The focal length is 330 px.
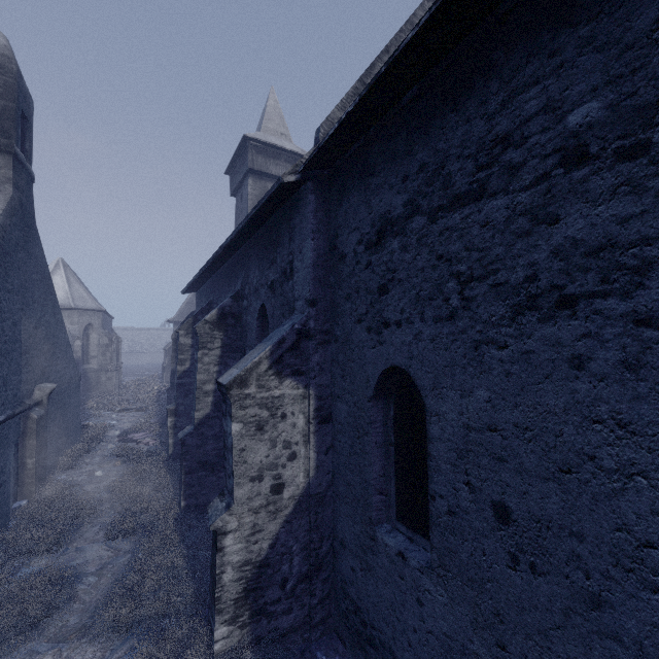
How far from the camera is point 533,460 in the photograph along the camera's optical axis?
2.53 m

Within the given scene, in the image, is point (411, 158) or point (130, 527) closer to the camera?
point (411, 158)

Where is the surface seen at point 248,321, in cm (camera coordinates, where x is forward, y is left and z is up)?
(823, 202, 19)

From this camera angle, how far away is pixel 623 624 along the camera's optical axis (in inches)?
80.7

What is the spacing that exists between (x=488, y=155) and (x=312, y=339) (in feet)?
10.8

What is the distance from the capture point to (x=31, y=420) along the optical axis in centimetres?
937

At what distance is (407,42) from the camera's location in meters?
2.96

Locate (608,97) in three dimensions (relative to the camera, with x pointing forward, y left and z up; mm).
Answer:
(2139, -1808, 1507)

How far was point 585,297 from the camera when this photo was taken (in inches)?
88.2

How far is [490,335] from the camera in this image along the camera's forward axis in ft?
9.36

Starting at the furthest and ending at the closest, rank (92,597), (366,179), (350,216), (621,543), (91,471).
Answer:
(91,471), (92,597), (350,216), (366,179), (621,543)

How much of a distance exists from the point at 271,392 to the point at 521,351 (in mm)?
3385

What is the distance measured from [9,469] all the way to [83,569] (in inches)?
147

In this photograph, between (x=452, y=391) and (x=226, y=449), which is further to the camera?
(x=226, y=449)

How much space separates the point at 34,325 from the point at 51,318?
1661 millimetres

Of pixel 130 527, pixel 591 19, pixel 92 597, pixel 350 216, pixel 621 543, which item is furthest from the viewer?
pixel 130 527

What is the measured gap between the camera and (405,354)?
379 cm

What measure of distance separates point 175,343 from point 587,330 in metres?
17.4

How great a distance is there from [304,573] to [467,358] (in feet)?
14.1

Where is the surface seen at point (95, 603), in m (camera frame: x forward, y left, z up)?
(5.28, 3.75, -4.40)

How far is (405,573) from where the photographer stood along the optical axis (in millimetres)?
3762

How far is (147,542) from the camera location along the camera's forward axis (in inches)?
274

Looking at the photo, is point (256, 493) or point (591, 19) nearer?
point (591, 19)
